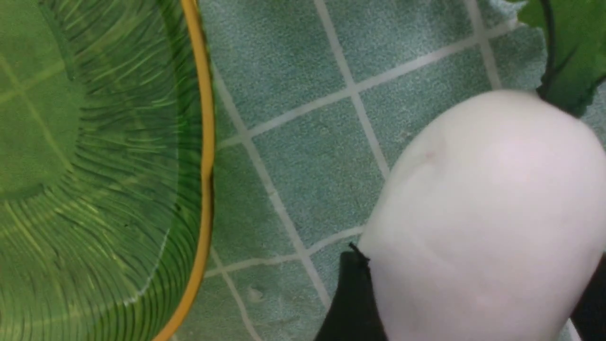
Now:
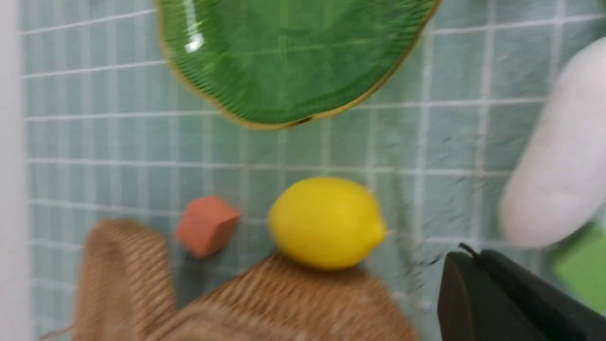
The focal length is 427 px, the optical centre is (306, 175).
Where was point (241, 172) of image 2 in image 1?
out of view
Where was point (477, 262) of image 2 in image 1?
on the gripper
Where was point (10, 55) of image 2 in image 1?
out of view
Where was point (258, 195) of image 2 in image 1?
out of view
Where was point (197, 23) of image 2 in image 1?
out of view
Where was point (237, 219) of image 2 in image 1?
out of view
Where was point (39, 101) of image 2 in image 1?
out of view
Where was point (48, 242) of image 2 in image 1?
out of view
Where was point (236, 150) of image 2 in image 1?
out of view
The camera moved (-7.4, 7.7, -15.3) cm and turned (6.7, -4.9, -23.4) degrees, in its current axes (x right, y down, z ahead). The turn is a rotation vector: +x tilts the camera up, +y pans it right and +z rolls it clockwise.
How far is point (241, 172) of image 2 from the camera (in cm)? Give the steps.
Same point in image 1: out of view, so can't triangulate
Estimated depth ≈ 35.2 cm
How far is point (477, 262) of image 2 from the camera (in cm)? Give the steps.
Same point in image 1: it moves with the camera, so can't triangulate
Estimated depth ≈ 10.8 cm
